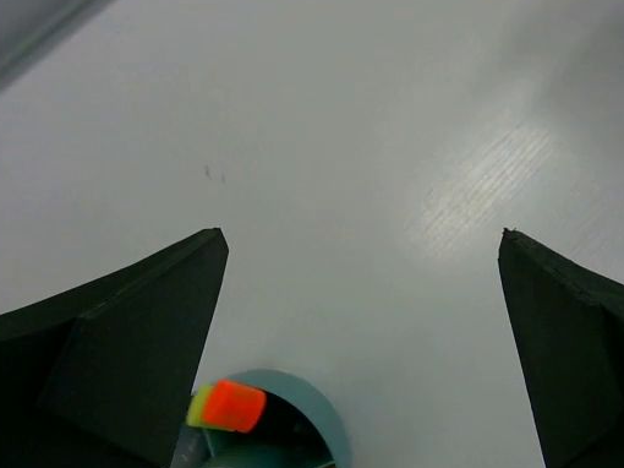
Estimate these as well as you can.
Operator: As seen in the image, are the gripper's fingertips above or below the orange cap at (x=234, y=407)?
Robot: Above
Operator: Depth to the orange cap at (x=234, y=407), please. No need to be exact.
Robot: Approx. 304 mm
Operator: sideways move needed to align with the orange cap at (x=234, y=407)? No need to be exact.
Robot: Left by 86 mm
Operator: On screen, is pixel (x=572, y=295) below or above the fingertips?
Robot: Below
